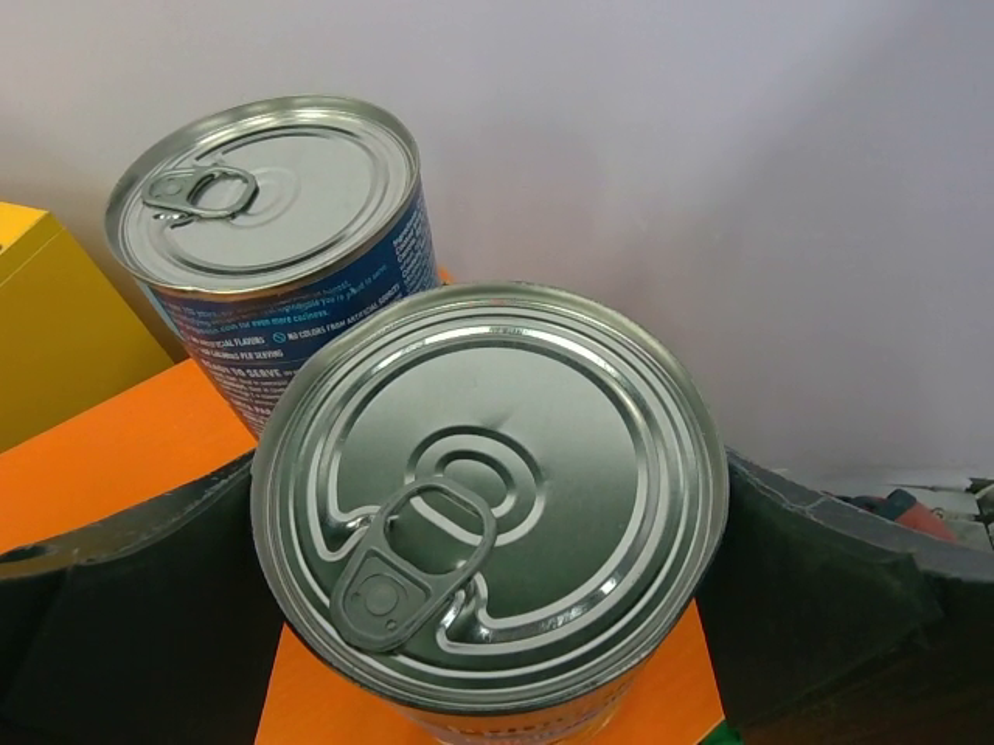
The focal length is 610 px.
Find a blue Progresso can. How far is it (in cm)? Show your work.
Location: (271, 224)
Edges: (167, 320), (407, 130)
Size in pixels = √((407 − 167)² + (320 − 130)²) = 306 px
Physical size ≈ 8.6 cm
Depth = focal length × physical size ÷ size in pixels = 610 × 8.6 ÷ 306 = 17.1 cm
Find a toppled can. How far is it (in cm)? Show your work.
Location: (491, 480)
Edges: (300, 371), (673, 625)
Size in pixels = √((673 − 300)² + (625 − 371)²) = 451 px
Physical size ≈ 7.9 cm
Depth = focal length × physical size ÷ size in pixels = 610 × 7.9 ÷ 451 = 10.7 cm
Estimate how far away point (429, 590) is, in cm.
9.1
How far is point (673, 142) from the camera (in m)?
0.322
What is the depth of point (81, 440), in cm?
25.5
